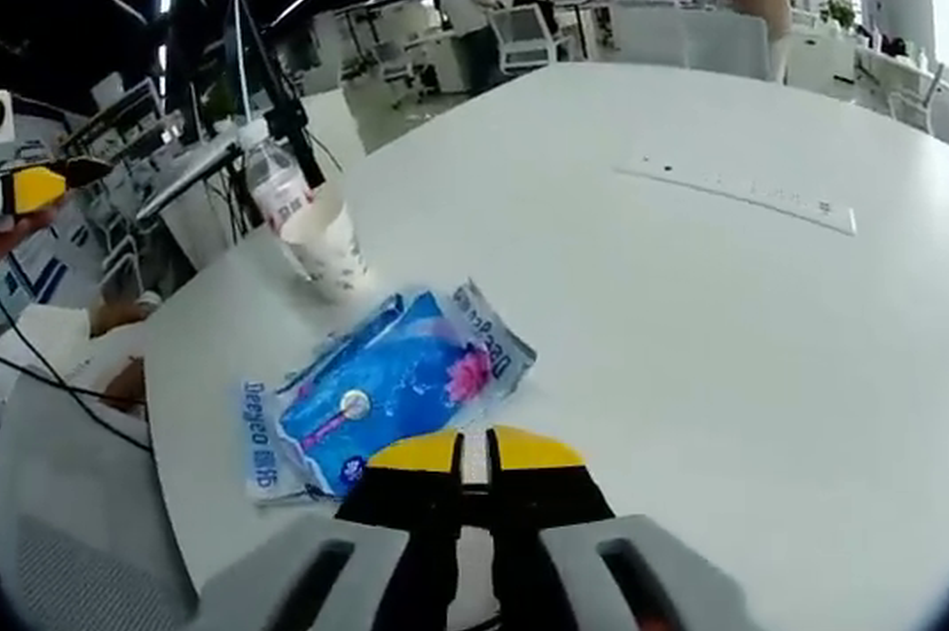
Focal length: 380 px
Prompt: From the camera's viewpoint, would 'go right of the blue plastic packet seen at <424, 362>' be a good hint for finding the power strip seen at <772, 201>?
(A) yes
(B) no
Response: A

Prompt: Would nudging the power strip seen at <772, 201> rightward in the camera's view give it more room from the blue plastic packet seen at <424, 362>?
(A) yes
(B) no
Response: A

